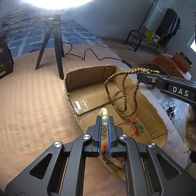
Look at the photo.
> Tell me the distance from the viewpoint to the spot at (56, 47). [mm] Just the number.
222
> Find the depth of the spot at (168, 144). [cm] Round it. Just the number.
22
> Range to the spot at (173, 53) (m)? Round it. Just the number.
1.86
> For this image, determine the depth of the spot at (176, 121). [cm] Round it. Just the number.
75
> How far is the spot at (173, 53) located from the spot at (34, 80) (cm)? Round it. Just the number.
320
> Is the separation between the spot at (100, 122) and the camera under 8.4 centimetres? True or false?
false
